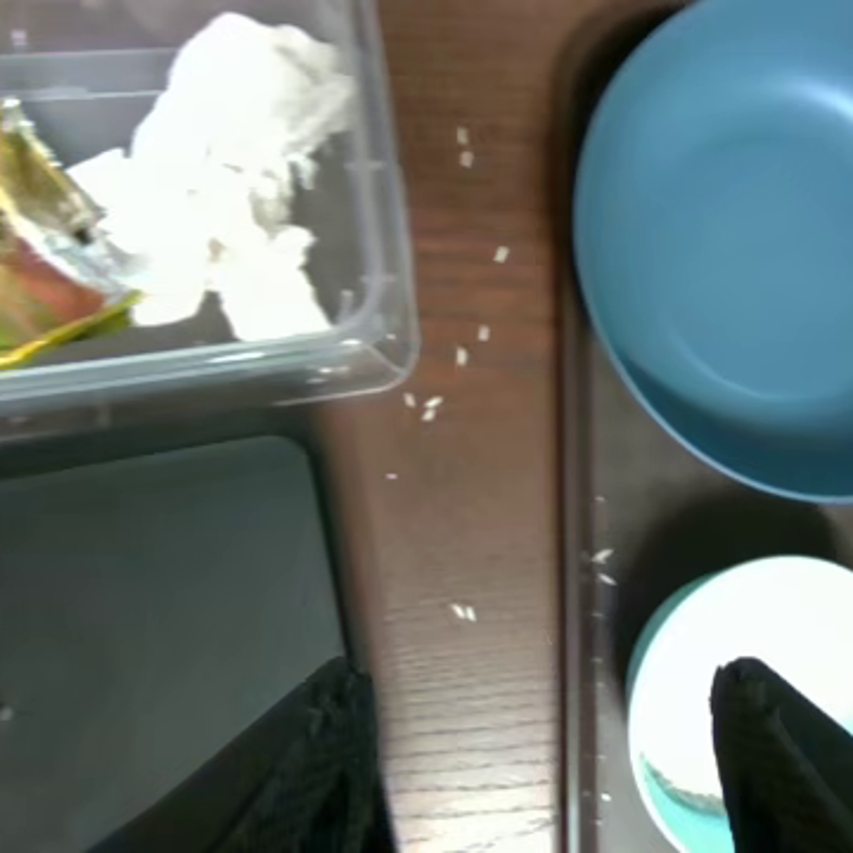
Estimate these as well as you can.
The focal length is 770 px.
I need to move sideways to line up with the dark-blue bowl-plate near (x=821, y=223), and the move is 12 cm right.
In the gripper's forward direction, the gap from the tips to the dark-blue bowl-plate measures 27 cm.
